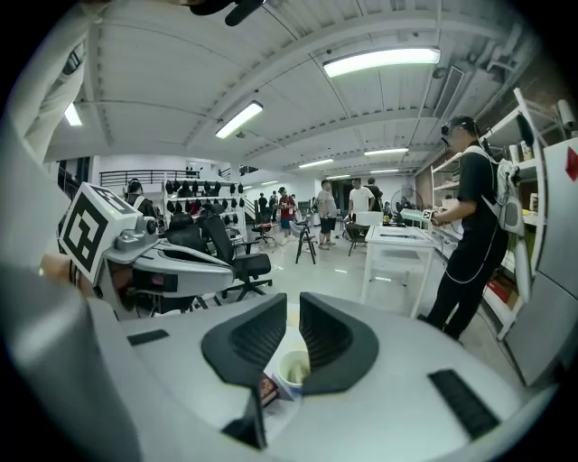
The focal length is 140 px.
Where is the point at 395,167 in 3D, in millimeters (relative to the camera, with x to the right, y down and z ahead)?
(3667, -2190, 3995)

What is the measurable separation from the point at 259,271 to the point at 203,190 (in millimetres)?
2743

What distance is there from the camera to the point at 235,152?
375.1 centimetres

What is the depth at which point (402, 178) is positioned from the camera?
4014 mm

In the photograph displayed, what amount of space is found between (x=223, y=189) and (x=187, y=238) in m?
2.288

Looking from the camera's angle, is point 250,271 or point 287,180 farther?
point 287,180

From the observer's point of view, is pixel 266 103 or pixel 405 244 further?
pixel 266 103

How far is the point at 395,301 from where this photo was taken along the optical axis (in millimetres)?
1219

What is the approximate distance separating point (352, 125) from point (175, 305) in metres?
3.342

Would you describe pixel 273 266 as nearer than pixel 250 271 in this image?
No

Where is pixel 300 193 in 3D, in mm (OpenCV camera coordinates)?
(249, -1232, 4759)

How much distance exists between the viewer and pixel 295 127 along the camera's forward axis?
2713 millimetres

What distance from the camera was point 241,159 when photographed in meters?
4.047

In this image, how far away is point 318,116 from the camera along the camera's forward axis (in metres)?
2.298

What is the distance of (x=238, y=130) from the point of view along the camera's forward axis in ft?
8.493

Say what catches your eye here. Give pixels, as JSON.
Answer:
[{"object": "cup", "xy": [293, 371]}]

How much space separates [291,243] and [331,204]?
1622 millimetres

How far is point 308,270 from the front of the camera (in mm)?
2222
